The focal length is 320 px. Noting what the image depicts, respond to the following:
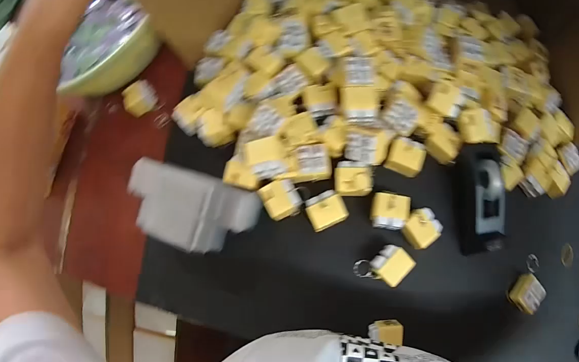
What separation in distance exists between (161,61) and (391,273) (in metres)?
0.576

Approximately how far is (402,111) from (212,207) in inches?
11.33

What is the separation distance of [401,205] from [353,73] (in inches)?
7.29

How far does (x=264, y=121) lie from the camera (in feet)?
1.356

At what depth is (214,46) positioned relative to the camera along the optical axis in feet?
1.666

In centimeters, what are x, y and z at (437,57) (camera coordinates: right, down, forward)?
(24.0, -19.9, 43.7)

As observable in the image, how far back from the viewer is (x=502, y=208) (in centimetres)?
37.4

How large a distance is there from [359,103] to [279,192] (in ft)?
0.521

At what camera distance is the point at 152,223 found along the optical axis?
0.433m

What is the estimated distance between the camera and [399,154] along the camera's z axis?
42.3cm

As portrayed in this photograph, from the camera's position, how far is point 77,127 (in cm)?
55.9

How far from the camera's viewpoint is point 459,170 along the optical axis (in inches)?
16.05

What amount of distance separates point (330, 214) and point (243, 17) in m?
0.379

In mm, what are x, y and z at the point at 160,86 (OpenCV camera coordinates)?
(-247, -190, 563)

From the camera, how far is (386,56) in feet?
1.485

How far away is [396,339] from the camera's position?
0.352 metres

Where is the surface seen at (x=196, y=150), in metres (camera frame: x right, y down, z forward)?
(-0.204, -0.069, 0.675)
